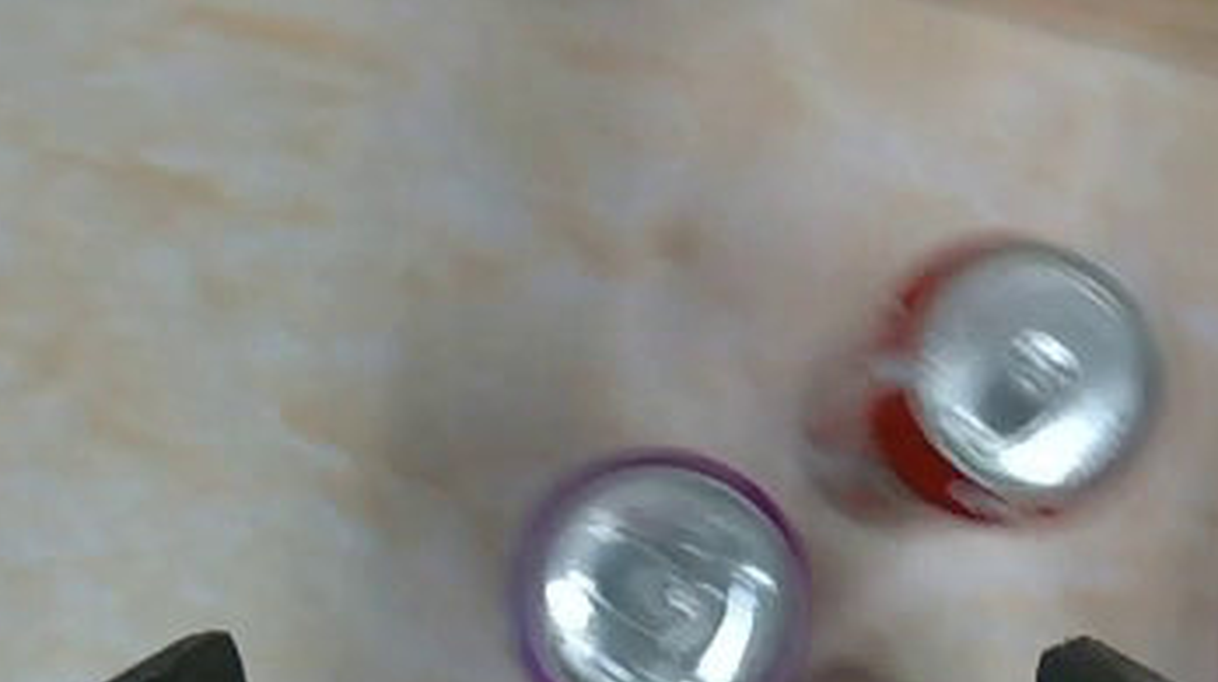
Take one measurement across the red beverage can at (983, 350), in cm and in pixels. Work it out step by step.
Physical size ~ 6.0 cm
Edges: (983, 243), (983, 522)
Size in pixels = 522 - 243 = 279 px
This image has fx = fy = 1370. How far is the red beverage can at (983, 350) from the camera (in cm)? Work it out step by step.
Distance = focal length * physical size / size in pixels = 1370 * 6.0 / 279 = 29.5 cm
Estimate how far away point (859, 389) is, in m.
0.313
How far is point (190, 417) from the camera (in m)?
0.392
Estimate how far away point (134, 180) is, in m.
0.395
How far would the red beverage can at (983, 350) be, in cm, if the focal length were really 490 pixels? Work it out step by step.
Distance = focal length * physical size / size in pixels = 490 * 6.0 / 279 = 10.5 cm
